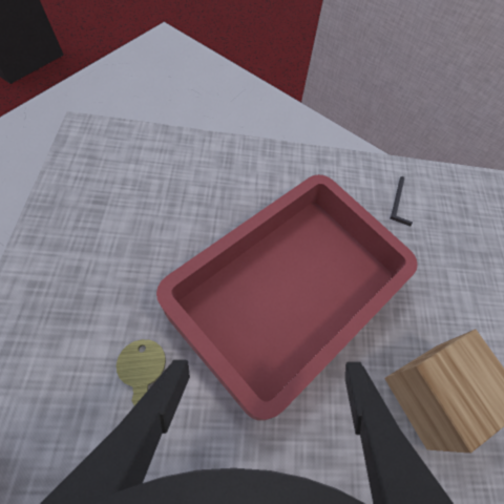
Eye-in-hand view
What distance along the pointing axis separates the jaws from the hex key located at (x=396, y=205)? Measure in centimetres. Still 13.9 cm.
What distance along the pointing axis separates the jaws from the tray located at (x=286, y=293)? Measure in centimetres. Still 7.7 cm.
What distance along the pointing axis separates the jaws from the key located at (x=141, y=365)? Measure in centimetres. Still 3.6 cm.
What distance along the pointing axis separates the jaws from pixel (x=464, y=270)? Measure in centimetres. Still 11.1 cm.
